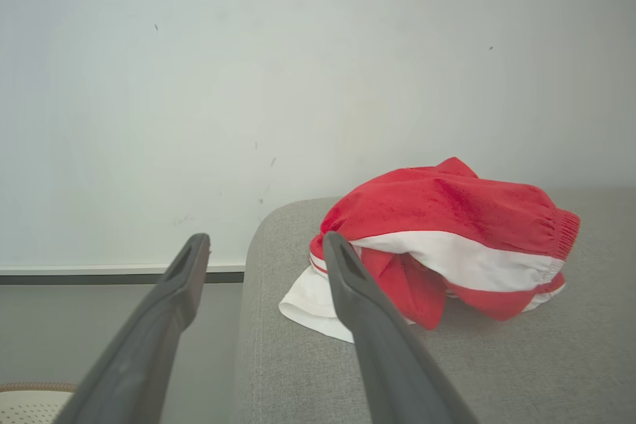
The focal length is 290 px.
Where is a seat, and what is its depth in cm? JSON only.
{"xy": [520, 369], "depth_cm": 20.9}
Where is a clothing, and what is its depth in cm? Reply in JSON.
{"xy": [446, 236], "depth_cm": 21.4}
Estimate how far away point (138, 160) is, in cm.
58.4
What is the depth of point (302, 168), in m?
0.585
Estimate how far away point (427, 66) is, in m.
0.472
